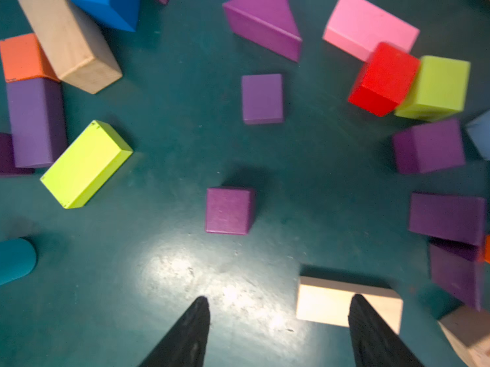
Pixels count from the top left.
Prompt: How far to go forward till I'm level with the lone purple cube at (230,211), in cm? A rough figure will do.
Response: 6 centimetres

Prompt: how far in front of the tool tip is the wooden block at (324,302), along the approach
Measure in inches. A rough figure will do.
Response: 2 inches

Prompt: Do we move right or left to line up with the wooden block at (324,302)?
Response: Right

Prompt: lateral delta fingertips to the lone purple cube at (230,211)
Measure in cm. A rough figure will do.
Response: 3 centimetres left

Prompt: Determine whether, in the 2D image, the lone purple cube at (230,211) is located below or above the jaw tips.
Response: Above

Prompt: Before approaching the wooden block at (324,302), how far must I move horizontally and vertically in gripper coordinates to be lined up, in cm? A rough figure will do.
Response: 4 centimetres right and 6 centimetres down

